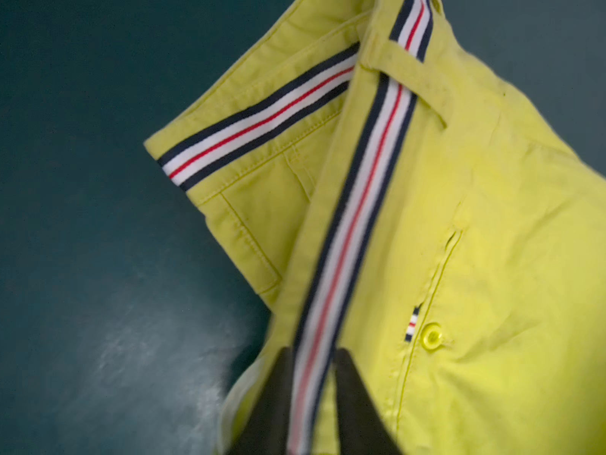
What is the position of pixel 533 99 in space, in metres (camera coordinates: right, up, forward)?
(0.181, 0.094, 0.187)

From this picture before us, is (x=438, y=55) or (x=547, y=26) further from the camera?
(x=547, y=26)

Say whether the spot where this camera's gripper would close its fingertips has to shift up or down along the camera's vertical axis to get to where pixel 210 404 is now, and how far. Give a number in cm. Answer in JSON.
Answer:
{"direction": "down", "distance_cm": 4.1}

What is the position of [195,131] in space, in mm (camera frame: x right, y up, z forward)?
(-57, 48, 138)

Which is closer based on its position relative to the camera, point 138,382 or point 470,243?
point 138,382

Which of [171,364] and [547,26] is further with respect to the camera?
[547,26]

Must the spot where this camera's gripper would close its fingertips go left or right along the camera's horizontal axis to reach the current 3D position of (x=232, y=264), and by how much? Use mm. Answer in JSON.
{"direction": "left", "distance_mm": 44}

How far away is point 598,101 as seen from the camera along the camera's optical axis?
0.20 m

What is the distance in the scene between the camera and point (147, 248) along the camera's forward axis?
0.14m

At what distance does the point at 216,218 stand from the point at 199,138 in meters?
0.04

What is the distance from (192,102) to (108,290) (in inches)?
3.95

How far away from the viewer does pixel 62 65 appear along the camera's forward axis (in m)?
0.13

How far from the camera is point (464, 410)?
0.15 m

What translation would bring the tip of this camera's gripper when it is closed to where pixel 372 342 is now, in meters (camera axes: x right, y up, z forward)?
(0.033, -0.011, 0.045)

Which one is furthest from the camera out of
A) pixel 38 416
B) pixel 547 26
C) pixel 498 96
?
pixel 547 26

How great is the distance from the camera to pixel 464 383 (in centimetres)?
15.4

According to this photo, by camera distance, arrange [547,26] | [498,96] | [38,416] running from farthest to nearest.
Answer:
[547,26]
[498,96]
[38,416]

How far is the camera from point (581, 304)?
16.8cm

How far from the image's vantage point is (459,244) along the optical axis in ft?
0.50

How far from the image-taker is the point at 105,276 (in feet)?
0.44

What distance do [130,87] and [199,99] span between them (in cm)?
3.4

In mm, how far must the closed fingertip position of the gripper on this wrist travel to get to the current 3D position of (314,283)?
43

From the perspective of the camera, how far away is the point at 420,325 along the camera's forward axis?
0.15m

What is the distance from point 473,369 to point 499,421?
0.04 m

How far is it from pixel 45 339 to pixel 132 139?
9.9cm

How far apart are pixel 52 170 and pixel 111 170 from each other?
2.5 centimetres

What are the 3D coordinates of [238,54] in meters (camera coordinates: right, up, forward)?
(-0.036, 0.092, 0.144)
